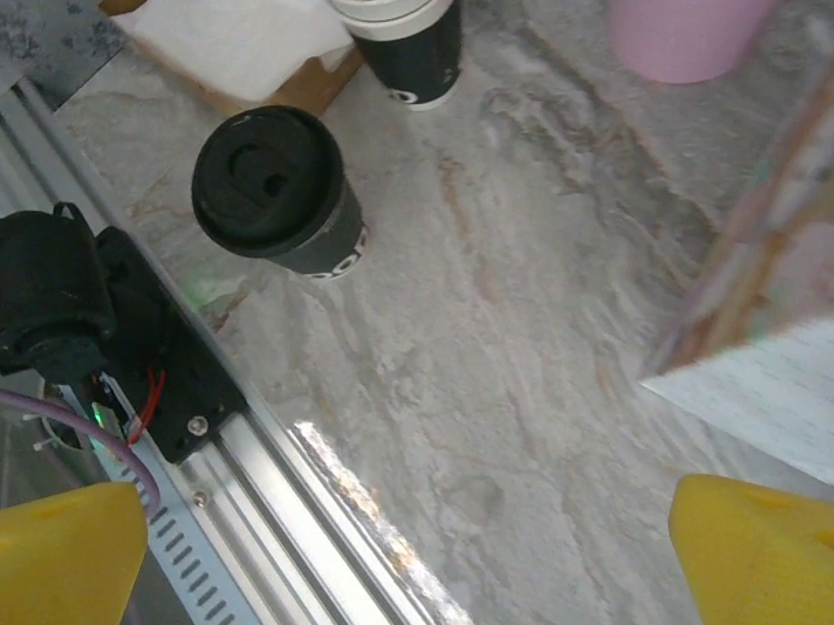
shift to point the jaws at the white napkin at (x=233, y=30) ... 13.4 centimeters to the left, then 8.7 centimeters up
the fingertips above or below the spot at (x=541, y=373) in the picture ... below
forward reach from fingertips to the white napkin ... 40.8 centimeters
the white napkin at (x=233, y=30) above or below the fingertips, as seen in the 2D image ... above
